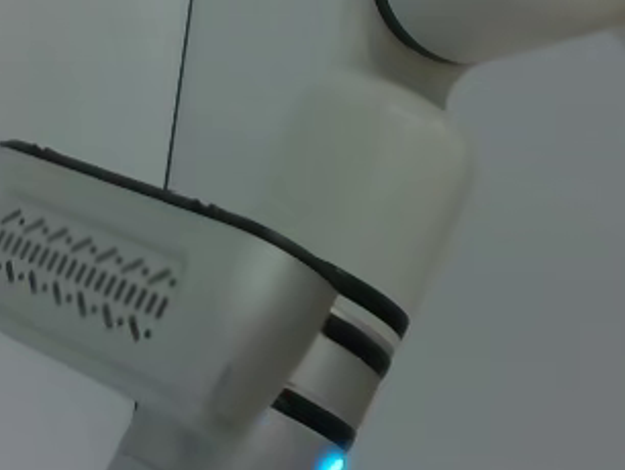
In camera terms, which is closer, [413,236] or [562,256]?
[413,236]

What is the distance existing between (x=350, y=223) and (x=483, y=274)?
57.1cm

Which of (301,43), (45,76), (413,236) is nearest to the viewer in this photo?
(413,236)

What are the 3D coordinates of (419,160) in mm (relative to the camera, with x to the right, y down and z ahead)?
(31, -21, 360)

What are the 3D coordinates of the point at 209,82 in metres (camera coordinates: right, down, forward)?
(-0.080, -0.118, 0.960)

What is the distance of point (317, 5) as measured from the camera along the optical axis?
938 millimetres

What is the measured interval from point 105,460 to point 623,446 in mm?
380

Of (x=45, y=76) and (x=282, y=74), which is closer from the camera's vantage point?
(x=45, y=76)

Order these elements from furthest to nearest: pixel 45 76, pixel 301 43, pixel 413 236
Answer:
pixel 301 43 → pixel 45 76 → pixel 413 236

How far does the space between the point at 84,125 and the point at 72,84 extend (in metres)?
0.034

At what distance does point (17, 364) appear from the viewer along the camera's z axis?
801 millimetres

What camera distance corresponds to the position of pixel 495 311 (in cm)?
90.9

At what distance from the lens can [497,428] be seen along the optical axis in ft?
2.982

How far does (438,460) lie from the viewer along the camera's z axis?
3.012 feet

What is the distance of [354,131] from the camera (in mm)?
360

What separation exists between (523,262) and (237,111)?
242 mm

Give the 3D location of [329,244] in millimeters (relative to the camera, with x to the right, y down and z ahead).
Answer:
(5, 3, 350)

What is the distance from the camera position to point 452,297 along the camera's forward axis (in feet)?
3.004

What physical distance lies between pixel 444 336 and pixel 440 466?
0.312ft

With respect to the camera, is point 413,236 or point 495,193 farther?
point 495,193

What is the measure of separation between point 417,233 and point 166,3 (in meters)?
0.608

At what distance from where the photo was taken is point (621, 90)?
890 mm

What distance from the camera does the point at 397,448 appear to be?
92.5 centimetres
